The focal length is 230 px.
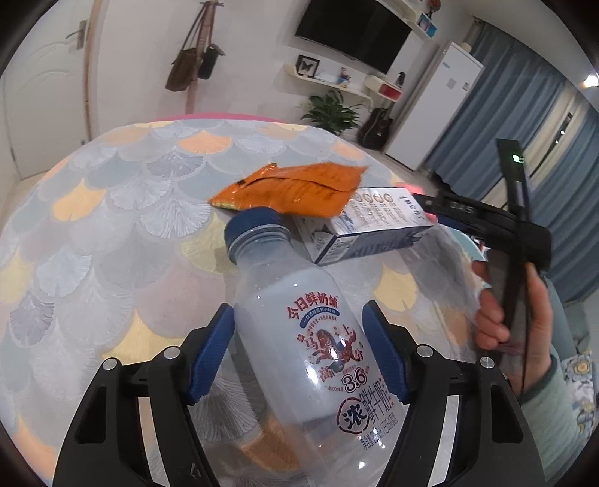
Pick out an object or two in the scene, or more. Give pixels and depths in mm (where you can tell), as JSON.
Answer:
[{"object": "orange snack bag", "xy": [292, 188], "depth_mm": 160}, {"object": "clear milk bottle", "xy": [318, 337]}]

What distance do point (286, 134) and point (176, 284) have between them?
0.798 feet

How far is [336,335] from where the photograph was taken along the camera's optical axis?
0.099m

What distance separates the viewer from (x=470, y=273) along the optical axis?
26.4 centimetres

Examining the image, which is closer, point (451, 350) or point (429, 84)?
point (451, 350)

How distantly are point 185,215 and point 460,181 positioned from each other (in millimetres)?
2954

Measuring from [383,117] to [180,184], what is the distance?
2.592m

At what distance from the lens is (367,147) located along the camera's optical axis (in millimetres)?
2359

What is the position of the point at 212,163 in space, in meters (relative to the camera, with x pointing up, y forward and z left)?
(0.084, 0.206, 0.087)

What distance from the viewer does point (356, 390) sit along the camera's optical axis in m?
0.087

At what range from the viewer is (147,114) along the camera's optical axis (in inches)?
42.62

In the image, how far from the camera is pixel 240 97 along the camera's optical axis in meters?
1.365

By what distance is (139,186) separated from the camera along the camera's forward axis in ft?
0.529

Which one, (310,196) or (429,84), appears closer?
(310,196)

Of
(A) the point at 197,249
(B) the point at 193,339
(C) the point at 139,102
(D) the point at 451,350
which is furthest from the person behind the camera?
(C) the point at 139,102

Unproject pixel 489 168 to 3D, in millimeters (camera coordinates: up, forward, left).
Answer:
(896, 1821, -2131)

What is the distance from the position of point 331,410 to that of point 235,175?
0.664 ft

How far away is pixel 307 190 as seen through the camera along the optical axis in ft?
0.517
